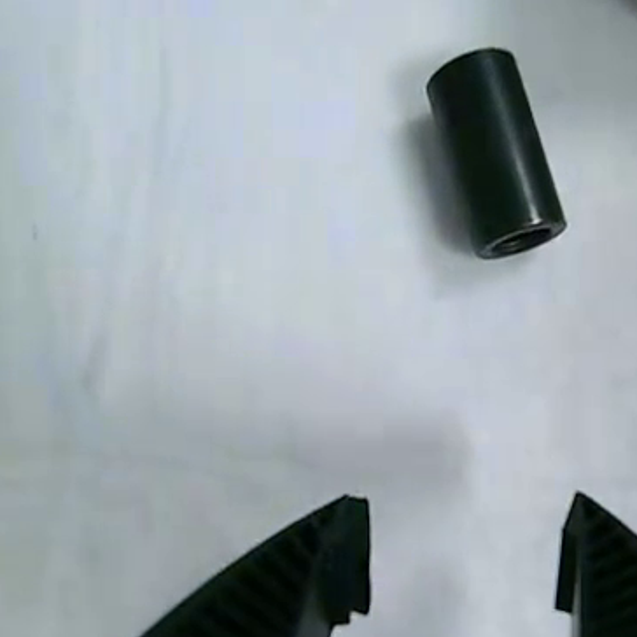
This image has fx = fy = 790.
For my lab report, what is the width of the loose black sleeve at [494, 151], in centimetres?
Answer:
1.9 cm
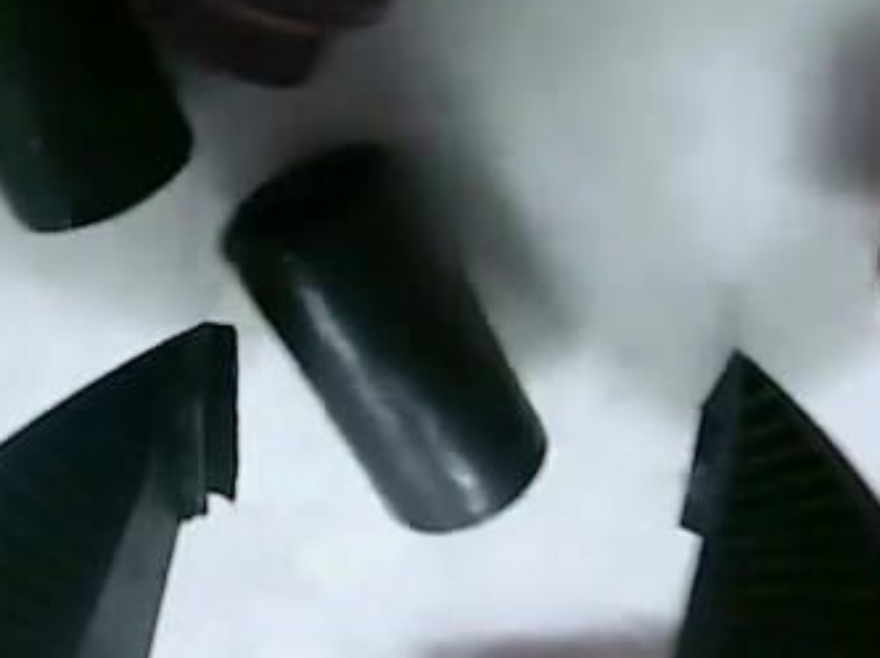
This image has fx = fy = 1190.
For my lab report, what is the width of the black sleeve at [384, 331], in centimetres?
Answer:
1.9 cm
